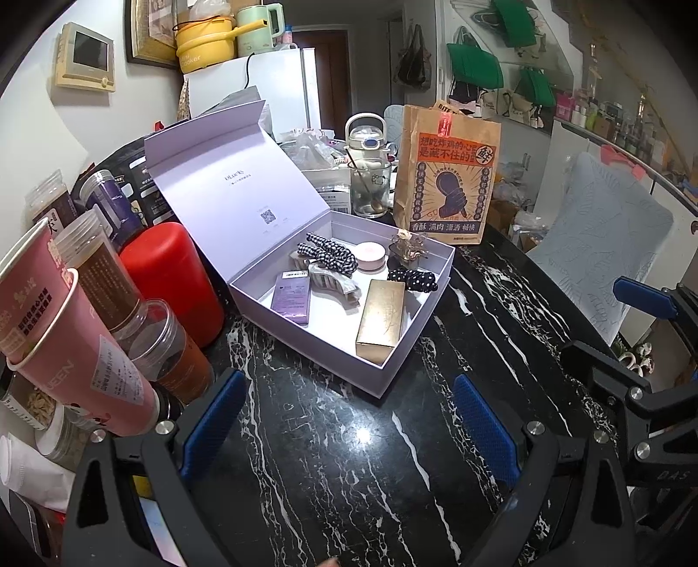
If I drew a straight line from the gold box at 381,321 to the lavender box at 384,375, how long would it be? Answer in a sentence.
The actual distance between the gold box at 381,321 and the lavender box at 384,375 is close to 64mm.
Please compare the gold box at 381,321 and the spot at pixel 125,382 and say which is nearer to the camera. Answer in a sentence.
From the camera's viewpoint, the closer of the gold box at 381,321 and the spot at pixel 125,382 is the spot at pixel 125,382.
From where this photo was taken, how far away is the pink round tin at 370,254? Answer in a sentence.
The pink round tin at 370,254 lies at roughly 405mm from the camera.
